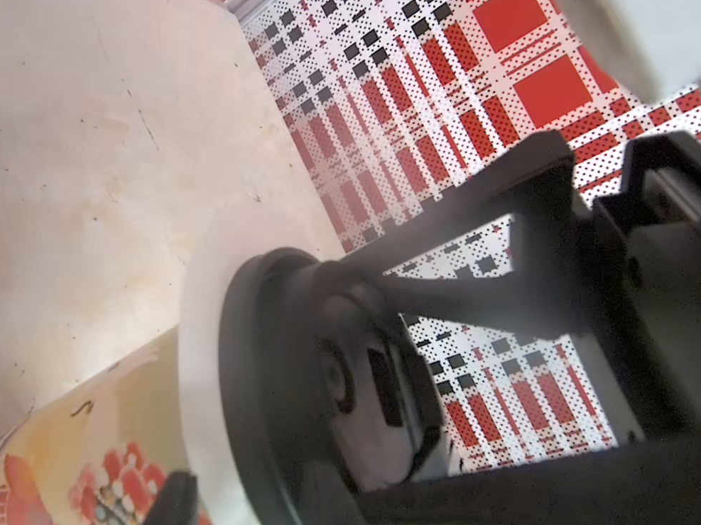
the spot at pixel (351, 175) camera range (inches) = 31.4
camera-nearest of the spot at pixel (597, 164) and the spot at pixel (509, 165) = spot at pixel (509, 165)
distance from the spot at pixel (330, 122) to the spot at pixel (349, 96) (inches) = 1.9
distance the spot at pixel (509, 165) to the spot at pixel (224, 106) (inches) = 18.8
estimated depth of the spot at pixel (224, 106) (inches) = 22.2
